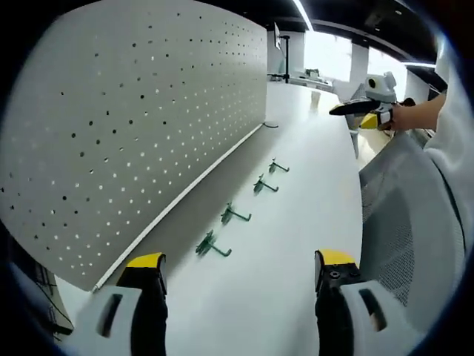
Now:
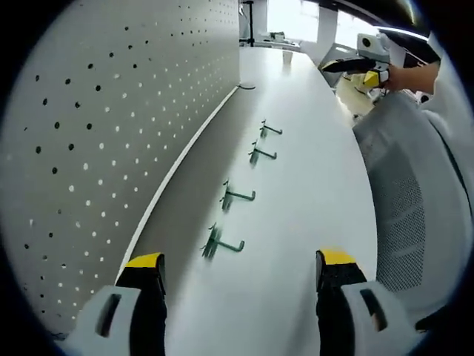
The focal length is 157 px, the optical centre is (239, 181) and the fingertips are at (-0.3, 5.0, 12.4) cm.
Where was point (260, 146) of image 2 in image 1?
[265, 179]
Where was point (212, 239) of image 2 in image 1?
[207, 241]
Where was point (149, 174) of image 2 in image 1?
[161, 193]
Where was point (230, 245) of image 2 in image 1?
[220, 250]
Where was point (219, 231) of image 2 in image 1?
[215, 238]
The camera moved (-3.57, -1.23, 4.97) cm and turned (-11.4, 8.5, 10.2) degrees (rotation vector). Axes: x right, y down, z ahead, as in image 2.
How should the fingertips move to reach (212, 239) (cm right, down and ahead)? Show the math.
In image 1: (207, 241)
Lens distortion: too large to triangulate
Depth by eye ≈ 18.0 cm
Right of the camera ≈ -3.2 cm
Down from the camera ≈ 7.0 cm
From the fingertips = (right, down, depth) − fingertips = (-3.2, 7.0, 18.0) − (-0.3, 5.0, 12.4) = (-2.9, 2.0, 5.6) cm
Between the fingers? no
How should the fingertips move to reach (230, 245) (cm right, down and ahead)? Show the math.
In image 1: (220, 250)
Lens distortion: too large to triangulate
Depth by eye ≈ 17.8 cm
Right of the camera ≈ -1.0 cm
Down from the camera ≈ 7.8 cm
From the fingertips = (right, down, depth) − fingertips = (-1.0, 7.8, 17.8) − (-0.3, 5.0, 12.4) = (-0.7, 2.8, 5.4) cm
Between the fingers? no
